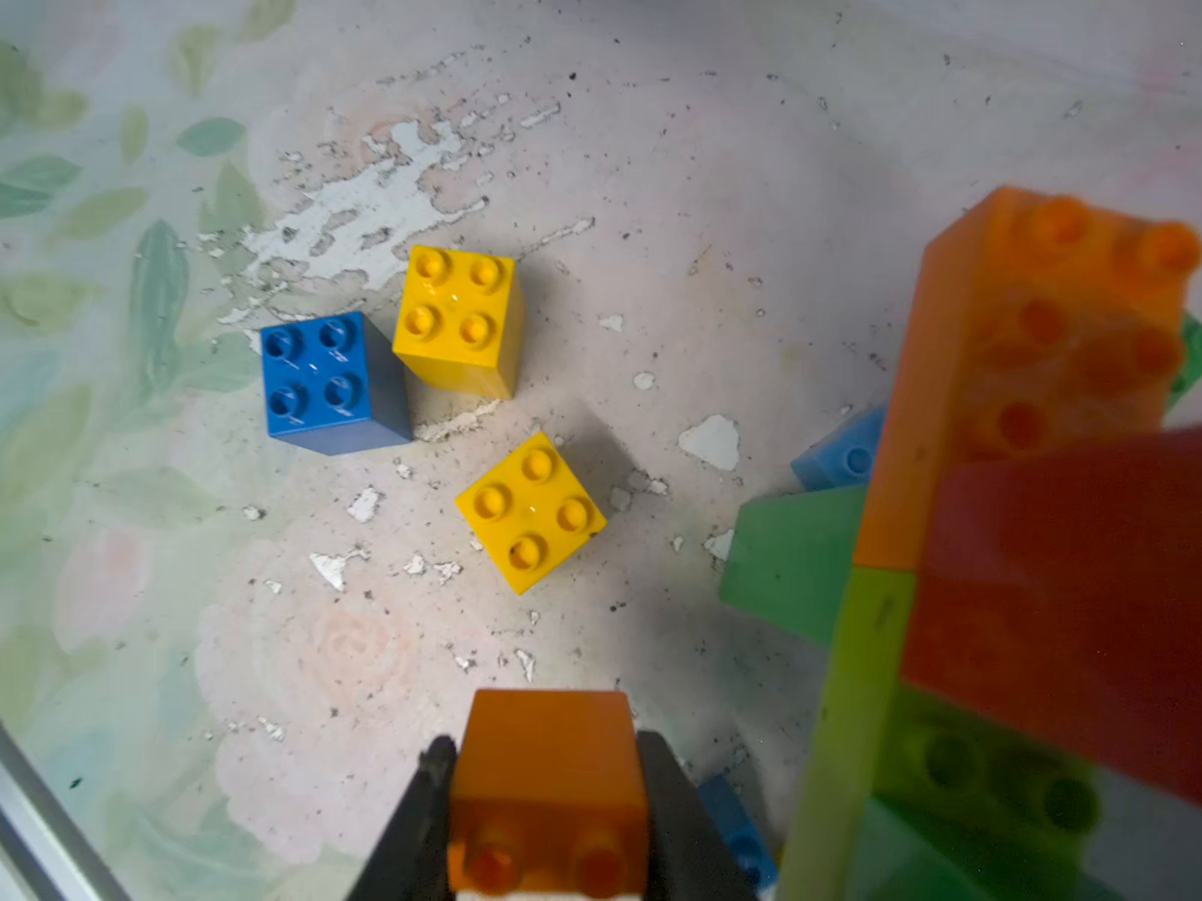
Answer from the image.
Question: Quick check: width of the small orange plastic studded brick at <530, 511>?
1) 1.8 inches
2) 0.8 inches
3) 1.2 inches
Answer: 3)

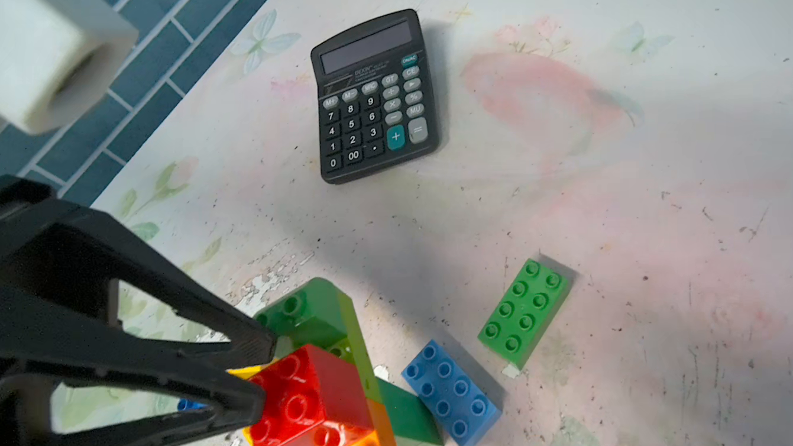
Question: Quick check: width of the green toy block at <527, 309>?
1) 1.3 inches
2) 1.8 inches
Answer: 1)

